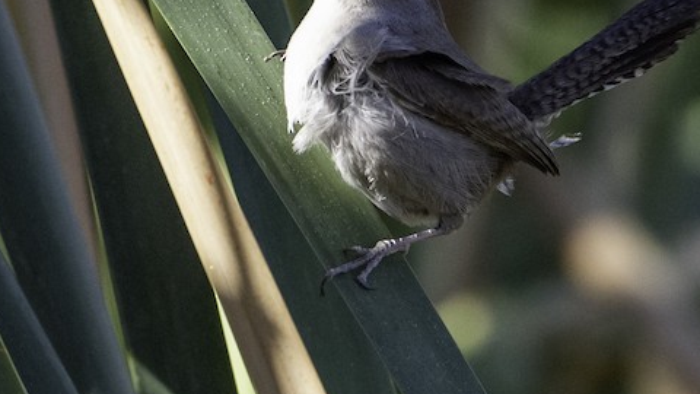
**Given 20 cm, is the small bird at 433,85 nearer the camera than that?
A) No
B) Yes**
A

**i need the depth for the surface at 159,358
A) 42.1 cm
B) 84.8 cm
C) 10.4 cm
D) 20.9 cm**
A

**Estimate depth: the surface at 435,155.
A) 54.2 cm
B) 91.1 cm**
A

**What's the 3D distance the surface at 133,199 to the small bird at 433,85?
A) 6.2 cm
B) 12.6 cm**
B

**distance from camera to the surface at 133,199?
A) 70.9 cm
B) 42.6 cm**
B

